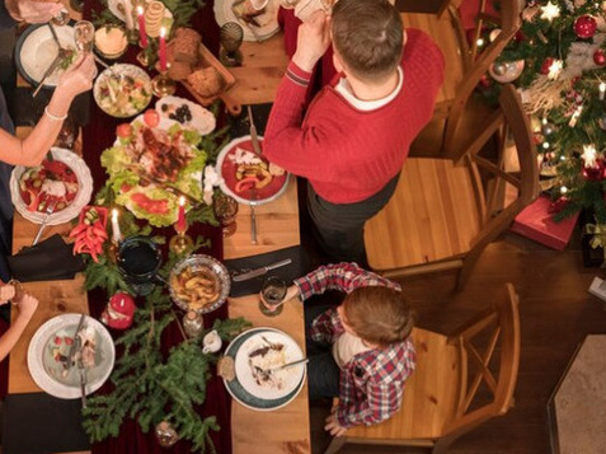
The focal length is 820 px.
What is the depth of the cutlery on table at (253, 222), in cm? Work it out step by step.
Edge pixels: (253, 204), (255, 245)
Physical size across the view ~ 14.0 cm
Size in pixels = sqrt((255 - 253)**2 + (245 - 204)**2) = 41 px
Distance = focal length * physical size / size in pixels = 820 * 14.0 / 41 = 280.0 cm
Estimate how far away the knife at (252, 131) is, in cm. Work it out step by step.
Edge pixels: (247, 105), (259, 156)
Physical size across the view ~ 18.6 cm
Size in pixels = sqrt((259 - 247)**2 + (156 - 105)**2) = 52 px
Distance = focal length * physical size / size in pixels = 820 * 18.6 / 52 = 293.3 cm
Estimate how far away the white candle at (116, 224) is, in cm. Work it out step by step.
Edge pixels: (114, 208), (117, 245)
Physical size across the view ~ 12.5 cm
Size in pixels = sqrt((117 - 114)**2 + (245 - 208)**2) = 37 px
Distance = focal length * physical size / size in pixels = 820 * 12.5 / 37 = 277.0 cm
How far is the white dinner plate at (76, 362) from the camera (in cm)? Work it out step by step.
Edge pixels: (26, 356), (115, 356)
Physical size across the view ~ 28.3 cm
Size in pixels = 115 - 26 = 89 px
Distance = focal length * physical size / size in pixels = 820 * 28.3 / 89 = 260.7 cm
